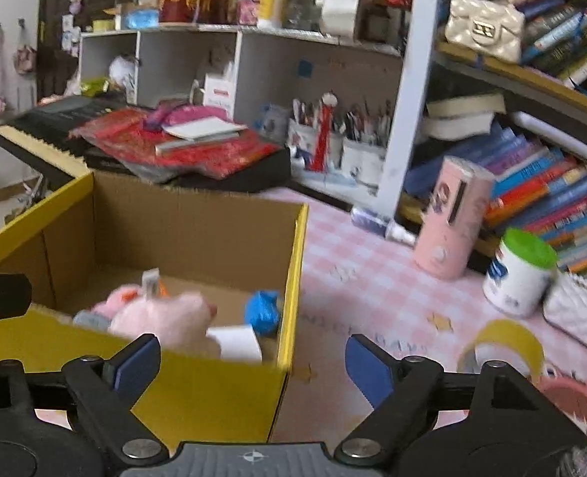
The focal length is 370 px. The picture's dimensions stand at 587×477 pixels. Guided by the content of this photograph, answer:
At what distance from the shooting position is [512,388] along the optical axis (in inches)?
2.99

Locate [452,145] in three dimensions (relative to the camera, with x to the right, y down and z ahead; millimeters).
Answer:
(287, -166, 611)

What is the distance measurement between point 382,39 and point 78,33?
1670 millimetres

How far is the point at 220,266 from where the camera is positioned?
398 millimetres

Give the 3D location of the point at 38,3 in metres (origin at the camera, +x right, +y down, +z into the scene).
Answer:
(-1.563, -1.545, 1.604)

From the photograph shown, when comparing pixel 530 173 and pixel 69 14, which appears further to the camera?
pixel 69 14

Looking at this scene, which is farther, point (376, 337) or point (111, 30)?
point (111, 30)

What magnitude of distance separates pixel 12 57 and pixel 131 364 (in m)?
2.58

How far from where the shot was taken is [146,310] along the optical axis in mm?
223

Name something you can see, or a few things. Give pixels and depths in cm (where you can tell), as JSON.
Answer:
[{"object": "green lid", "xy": [531, 247], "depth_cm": 44.2}, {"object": "pink checked tablecloth", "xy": [369, 264], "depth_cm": 51.8}, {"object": "bookshelf", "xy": [564, 129]}, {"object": "toys", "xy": [164, 314], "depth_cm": 22.4}, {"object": "tall pink cylinder", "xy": [454, 219], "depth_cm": 48.0}]

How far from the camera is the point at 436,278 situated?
0.52 meters

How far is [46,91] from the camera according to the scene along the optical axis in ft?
6.06

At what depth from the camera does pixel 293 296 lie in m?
0.23

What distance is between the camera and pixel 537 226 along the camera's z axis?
55.6 centimetres

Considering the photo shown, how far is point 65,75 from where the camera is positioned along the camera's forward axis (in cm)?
165.9

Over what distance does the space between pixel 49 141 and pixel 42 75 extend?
1.66 metres

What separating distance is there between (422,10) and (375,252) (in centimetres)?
38.7

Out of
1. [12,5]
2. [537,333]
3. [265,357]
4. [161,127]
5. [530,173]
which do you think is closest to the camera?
[265,357]
